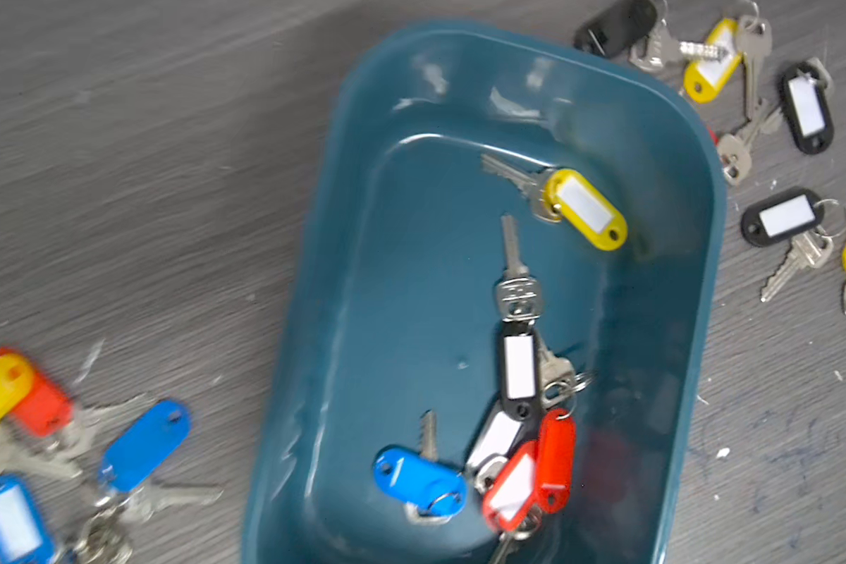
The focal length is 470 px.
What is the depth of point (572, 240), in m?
0.255
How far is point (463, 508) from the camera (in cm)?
24.5
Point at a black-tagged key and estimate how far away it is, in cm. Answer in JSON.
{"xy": [790, 213], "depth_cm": 26.5}
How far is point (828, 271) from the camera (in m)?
0.270
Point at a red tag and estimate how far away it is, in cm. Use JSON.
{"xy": [555, 427], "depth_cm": 24.5}
